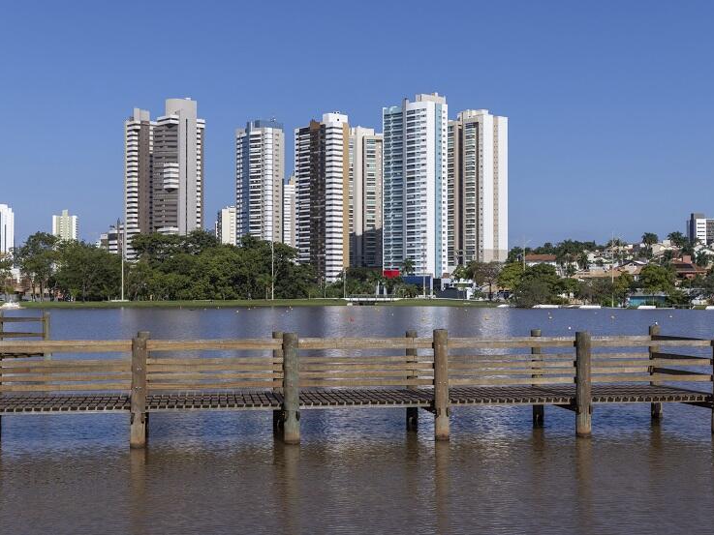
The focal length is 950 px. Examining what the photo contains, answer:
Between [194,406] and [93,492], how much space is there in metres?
3.85

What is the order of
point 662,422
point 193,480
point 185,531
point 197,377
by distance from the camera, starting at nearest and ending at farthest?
1. point 185,531
2. point 193,480
3. point 197,377
4. point 662,422

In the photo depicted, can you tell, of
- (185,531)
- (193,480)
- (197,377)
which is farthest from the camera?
(197,377)

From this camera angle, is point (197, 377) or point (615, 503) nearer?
point (615, 503)

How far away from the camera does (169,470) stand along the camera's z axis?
1977 cm

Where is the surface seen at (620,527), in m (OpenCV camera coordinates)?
(4.25, 4.21, 15.40)

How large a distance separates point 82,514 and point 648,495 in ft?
33.3

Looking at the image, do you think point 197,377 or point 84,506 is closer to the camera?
point 84,506

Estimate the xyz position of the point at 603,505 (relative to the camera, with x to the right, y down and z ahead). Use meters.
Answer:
(4.36, 4.22, 16.88)

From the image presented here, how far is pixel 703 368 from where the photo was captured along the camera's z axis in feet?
154

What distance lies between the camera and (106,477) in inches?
753

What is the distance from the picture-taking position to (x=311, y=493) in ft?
58.0

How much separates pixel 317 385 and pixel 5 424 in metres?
9.51

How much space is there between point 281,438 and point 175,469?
4.04m

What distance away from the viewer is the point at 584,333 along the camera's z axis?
74.6 ft

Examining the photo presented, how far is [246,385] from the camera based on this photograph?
22.2m

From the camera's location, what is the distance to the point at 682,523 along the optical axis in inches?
617

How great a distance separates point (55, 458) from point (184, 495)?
520cm

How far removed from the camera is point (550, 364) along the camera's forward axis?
78.7ft

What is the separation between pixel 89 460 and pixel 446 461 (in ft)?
25.6

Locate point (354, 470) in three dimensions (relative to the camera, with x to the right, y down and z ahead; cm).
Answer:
(-6, 424, 1986)

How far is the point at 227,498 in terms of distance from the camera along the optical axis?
17.3 m

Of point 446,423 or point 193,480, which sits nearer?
point 193,480
